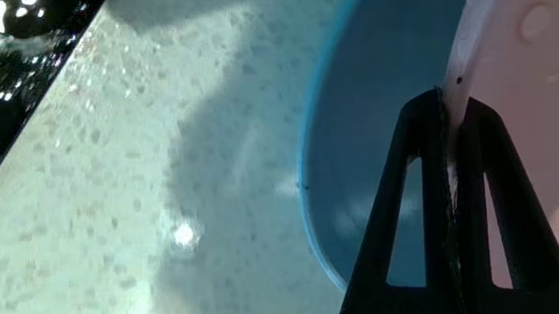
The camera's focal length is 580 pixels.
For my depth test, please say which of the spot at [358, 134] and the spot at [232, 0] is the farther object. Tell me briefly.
the spot at [358, 134]
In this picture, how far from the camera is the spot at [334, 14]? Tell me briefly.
Approximately 0.150 metres.
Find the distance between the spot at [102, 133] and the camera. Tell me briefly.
Close to 0.153 metres.
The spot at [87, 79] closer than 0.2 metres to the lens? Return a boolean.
True
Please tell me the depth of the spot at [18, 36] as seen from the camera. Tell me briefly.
0.135 metres or so.
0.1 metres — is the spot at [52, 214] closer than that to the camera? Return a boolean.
False
